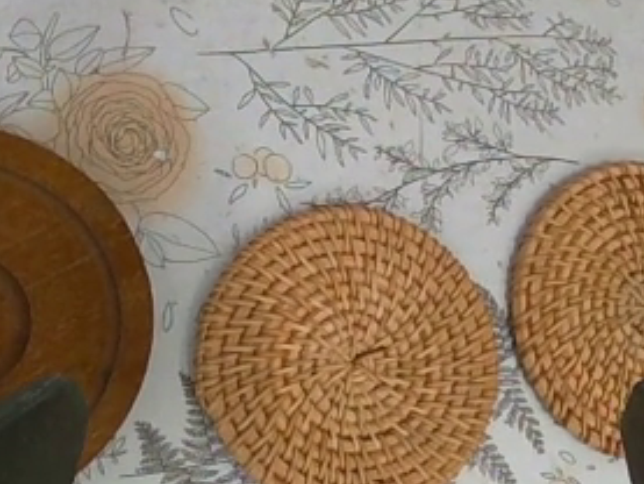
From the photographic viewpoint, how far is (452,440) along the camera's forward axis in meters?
0.286

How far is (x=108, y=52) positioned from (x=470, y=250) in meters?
0.133

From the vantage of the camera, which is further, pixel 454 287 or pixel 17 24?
pixel 454 287

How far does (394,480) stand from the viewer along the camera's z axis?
0.919 feet

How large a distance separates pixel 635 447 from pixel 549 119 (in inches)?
7.84

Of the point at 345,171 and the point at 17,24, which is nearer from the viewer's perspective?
the point at 17,24

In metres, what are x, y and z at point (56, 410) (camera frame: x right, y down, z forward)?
(-0.040, 0.026, 0.140)

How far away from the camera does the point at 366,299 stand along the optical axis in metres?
0.288

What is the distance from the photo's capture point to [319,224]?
287mm

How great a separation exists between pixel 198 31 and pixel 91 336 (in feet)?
0.335

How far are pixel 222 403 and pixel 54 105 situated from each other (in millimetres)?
102

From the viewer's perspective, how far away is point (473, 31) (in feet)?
1.051

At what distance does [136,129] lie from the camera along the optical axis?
0.281 metres

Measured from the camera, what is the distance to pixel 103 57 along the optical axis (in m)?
0.282

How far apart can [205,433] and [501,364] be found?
102mm

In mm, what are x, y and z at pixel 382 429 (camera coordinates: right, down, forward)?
(19, 59, 282)

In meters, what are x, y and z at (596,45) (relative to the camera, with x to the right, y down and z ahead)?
(0.102, -0.073, 0.335)

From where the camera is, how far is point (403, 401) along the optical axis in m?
0.286

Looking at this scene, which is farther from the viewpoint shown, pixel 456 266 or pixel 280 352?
pixel 456 266

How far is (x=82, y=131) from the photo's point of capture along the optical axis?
277mm

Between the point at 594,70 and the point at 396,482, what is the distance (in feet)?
0.548
